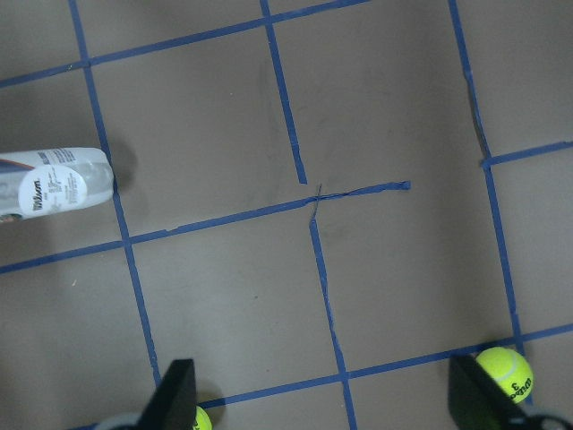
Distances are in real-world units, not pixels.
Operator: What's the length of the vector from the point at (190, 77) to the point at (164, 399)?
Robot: 489 mm
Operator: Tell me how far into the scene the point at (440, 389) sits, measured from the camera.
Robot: 556 mm
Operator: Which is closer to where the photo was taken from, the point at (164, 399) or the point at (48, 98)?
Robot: The point at (164, 399)
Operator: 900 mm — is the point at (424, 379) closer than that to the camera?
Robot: Yep
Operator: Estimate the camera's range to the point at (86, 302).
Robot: 551 mm
